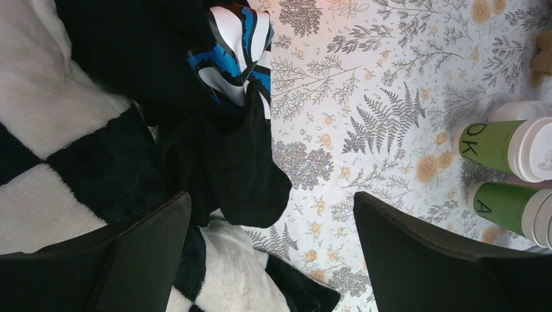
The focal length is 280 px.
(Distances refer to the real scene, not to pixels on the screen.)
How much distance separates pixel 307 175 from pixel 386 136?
0.139 metres

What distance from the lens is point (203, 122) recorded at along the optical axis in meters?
0.235

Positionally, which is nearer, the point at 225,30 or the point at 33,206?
the point at 33,206

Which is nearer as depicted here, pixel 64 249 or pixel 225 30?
pixel 64 249

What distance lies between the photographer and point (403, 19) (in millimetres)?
402

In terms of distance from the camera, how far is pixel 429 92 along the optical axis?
1.432 feet

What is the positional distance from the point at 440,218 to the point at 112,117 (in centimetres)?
51.3

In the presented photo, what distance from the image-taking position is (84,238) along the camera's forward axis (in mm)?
84

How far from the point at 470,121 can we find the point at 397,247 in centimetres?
48.3

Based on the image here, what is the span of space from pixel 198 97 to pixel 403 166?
0.341 meters

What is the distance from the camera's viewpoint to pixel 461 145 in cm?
44.8

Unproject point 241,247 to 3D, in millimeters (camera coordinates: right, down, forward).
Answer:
(-43, 104, 329)

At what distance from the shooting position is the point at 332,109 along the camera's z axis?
39.0cm

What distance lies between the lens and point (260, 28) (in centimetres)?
26.5

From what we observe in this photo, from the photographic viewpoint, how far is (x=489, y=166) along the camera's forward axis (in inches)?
16.47

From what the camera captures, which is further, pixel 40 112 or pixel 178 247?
pixel 40 112

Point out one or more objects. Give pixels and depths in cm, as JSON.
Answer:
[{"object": "crumpled black cloth", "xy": [228, 163], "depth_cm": 24.5}]

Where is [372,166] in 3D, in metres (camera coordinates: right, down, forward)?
(0.144, 0.011, 0.425)
